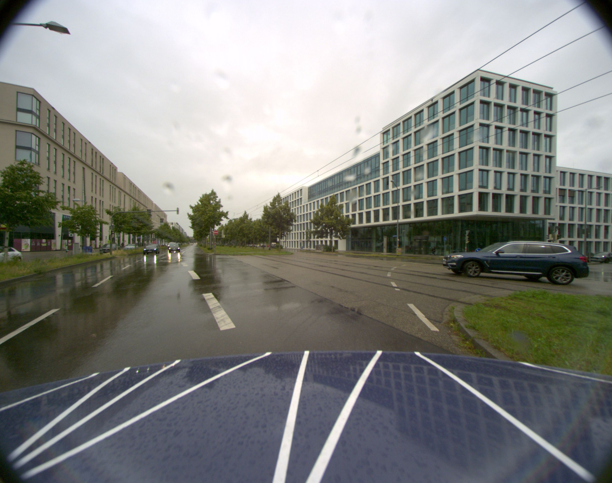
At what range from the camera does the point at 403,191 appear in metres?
43.4

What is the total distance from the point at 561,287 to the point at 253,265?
15.0m

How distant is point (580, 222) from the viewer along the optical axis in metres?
43.7

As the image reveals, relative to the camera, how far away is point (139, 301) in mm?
5986

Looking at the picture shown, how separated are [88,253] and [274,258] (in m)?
19.5

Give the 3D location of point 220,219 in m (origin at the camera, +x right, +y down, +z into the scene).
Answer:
(-13.45, -3.80, 33.37)

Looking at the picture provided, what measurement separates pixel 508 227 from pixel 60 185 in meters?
82.9

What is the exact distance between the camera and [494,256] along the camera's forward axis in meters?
9.27

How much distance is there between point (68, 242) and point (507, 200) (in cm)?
7878

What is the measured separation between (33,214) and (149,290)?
12.5m

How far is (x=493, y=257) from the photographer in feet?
30.1

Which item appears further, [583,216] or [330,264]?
[583,216]

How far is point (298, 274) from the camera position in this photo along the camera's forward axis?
1064cm

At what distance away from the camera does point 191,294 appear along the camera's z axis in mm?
6719

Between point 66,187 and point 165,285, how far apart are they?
5427cm

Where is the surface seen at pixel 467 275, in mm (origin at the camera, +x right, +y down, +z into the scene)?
(7191, 1408, 9662)

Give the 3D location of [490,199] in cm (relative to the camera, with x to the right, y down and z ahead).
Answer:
(2767, -664, 3235)

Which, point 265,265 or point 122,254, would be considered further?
point 122,254

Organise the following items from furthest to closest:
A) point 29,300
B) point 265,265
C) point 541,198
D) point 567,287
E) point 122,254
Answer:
1. point 541,198
2. point 122,254
3. point 265,265
4. point 567,287
5. point 29,300

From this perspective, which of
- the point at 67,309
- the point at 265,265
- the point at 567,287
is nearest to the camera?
the point at 67,309

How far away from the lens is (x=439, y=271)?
43.2 ft

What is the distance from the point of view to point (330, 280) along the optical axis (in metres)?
9.09
